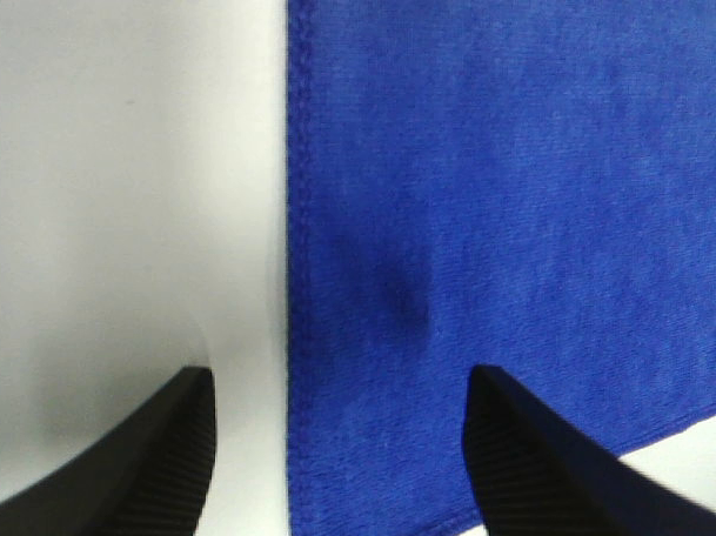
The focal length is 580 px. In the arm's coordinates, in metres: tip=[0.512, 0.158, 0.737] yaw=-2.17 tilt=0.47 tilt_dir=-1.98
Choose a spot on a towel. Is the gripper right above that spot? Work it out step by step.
Towel: pixel (493, 176)
Where the gripper would land: (307, 378)
Error right in the picture ≈ 0.054 m
Error up in the picture ≈ 0.043 m
Picture right, in the arm's axes = (cos(yaw), sin(yaw)) = (cos(-2.17), sin(-2.17)) = (-0.564, -0.826)
Picture up, in the arm's axes = (-sin(yaw), cos(yaw)) = (0.826, -0.564)
Move = error right × picture right + error up × picture up = 0.054 × (-0.564, -0.826) + 0.043 × (0.826, -0.564) = (0.005, -0.069) m
Target = tip + move = (0.512, 0.158) + (0.005, -0.069) = (0.517, 0.089) m
Distance to move = √(0.005² + (-0.069)²) = 0.069 m
Lined up (within 0.02 m)? 0.069 ≥ 0.02, so no
